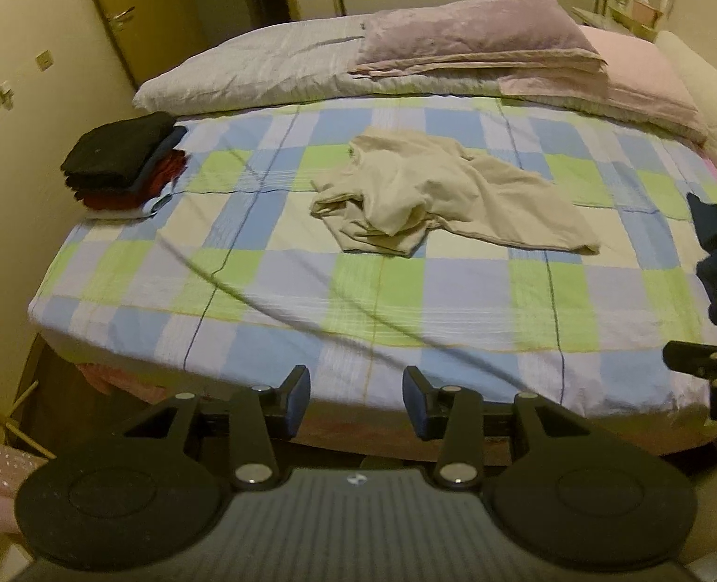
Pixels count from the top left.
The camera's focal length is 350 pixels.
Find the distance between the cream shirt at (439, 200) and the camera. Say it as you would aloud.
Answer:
twenty-four inches
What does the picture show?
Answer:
A two-fingered black gripper faces a bed with a checked cover, a crumpled cream cloth, a stack of folded clothes and pillows.
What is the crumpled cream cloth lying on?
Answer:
It is lying on the bed with the checked cover.
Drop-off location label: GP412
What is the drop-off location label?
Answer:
GP412
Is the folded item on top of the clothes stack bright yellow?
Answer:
No, the top item in the stack is black or very dark.
